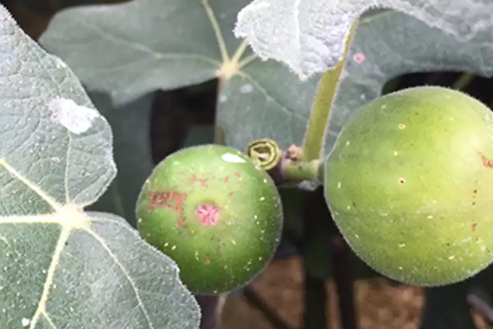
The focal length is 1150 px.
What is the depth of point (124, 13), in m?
0.327
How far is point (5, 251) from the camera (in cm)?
23.2
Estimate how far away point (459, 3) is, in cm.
21.4
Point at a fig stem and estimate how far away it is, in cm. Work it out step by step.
Position in the image: (325, 104)
Endpoints: (307, 159), (354, 22)
Size in the image = sqrt((354 - 307)^2 + (159 - 22)^2) = 145 px
True size: about 3.3 cm
Depth = focal length * true size / size in the image = 1150 * 3.3 / 145 = 26.2 cm
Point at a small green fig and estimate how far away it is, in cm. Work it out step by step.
Position in the image: (425, 184)
Endpoints: (380, 96), (468, 276)
Size in the image = sqrt((468 - 380)^2 + (276 - 96)^2) = 200 px
True size: about 4.1 cm
Depth = focal length * true size / size in the image = 1150 * 4.1 / 200 = 23.6 cm
